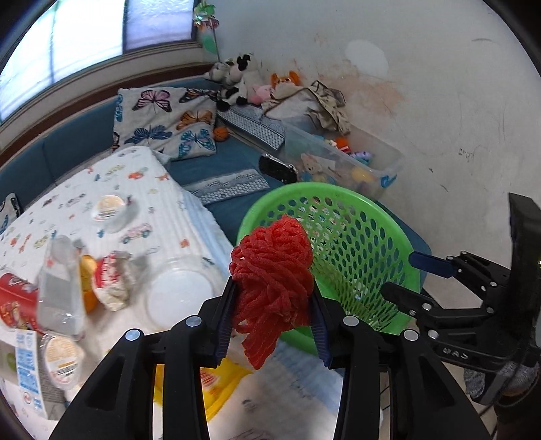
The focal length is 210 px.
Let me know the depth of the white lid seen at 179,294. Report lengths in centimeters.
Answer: 20.1
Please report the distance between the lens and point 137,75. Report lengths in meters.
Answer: 0.992
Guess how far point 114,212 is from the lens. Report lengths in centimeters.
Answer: 23.7
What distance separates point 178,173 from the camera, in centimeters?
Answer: 84.4
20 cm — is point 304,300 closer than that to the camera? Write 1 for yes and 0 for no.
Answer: 1
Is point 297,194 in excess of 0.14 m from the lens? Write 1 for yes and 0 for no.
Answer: 1
